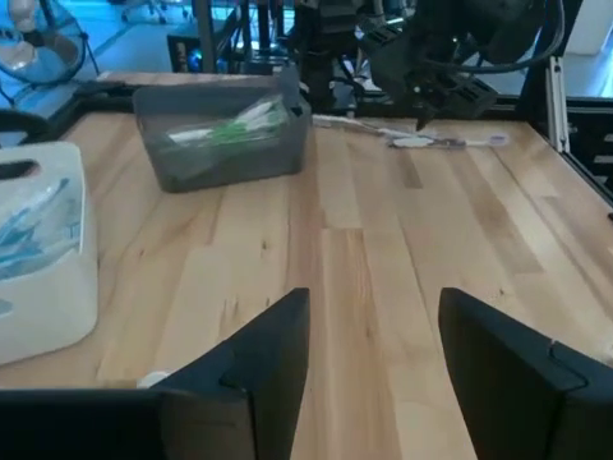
[INFO] hand lateral shift for the white bin at column 36, row 307: left by 219 mm
[INFO] the white bin at column 36, row 307 camera depth: 277 mm
[INFO] vertical error from the gripper axis to the white bin at column 36, row 307, wrist view: down by 86 mm
